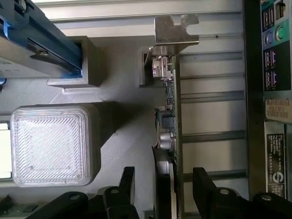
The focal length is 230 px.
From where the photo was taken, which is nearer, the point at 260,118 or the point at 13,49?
the point at 13,49

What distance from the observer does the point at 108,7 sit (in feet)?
0.717

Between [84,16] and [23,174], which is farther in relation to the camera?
[84,16]

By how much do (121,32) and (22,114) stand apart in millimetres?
164

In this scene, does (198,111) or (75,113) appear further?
(198,111)

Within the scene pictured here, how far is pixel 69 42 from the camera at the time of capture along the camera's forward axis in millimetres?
150

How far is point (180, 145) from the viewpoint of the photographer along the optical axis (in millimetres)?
146

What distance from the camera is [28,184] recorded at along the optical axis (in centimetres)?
7.6

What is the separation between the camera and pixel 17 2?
87 millimetres

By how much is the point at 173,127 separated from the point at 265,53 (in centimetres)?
12.1

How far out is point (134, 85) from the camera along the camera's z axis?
0.217m

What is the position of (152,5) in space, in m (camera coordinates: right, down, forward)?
(0.006, -0.102, 0.218)

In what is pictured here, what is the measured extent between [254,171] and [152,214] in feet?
0.339

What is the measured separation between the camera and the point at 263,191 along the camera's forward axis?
208mm

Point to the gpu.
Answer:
(168, 130)

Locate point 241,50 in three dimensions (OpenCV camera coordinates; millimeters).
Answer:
(94, -58, 220)

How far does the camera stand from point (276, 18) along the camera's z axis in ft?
0.585

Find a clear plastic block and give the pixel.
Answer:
[53, 144]

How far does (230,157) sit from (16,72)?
205 mm

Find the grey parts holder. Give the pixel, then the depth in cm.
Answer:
(124,86), 21.7 cm
